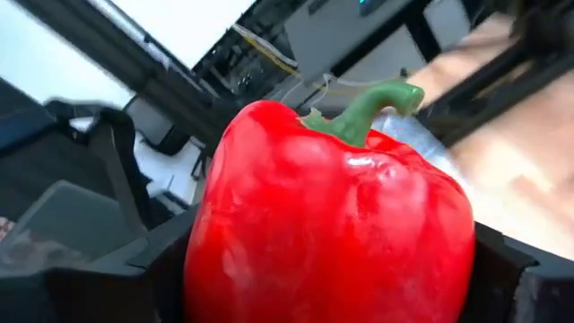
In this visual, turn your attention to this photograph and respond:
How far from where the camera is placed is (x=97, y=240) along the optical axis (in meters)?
1.503

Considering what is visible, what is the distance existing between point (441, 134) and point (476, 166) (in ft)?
0.197

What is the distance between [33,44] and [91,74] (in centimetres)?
44.4

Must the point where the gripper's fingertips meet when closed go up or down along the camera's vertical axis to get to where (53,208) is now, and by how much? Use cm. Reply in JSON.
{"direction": "down", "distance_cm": 21.4}

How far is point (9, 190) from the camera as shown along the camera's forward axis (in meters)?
1.425

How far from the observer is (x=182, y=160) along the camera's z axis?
3238 mm

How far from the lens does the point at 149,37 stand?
271.1cm

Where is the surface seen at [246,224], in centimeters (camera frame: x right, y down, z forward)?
(-1.0, 1.4, 6.5)

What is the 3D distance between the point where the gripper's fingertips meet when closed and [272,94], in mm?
3010

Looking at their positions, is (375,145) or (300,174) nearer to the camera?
(300,174)

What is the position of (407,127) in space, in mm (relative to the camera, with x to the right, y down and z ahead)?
(94, -28, 236)

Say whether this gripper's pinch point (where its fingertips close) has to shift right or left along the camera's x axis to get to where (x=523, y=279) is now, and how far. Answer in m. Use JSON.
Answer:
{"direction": "right", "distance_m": 0.035}

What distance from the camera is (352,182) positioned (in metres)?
0.066

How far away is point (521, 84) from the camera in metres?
0.334

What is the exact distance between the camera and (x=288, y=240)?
0.063 m

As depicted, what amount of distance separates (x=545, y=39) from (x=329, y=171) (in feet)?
1.286

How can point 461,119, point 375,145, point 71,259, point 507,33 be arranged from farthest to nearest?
point 71,259 → point 507,33 → point 461,119 → point 375,145

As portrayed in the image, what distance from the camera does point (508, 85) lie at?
0.346m

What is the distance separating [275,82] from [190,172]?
1.358 m

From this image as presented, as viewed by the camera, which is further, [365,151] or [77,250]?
[77,250]

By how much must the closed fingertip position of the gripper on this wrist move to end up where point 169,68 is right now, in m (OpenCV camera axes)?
(-0.135, -0.114, 0.185)

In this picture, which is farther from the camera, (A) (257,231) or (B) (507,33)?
(B) (507,33)

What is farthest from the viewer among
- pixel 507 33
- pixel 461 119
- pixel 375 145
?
pixel 507 33

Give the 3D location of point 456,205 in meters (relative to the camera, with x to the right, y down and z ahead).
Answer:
(0.039, 0.010, 0.069)

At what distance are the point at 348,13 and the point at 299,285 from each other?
77.3 cm

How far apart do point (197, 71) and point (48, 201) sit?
1.957 m

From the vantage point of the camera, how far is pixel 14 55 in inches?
90.25
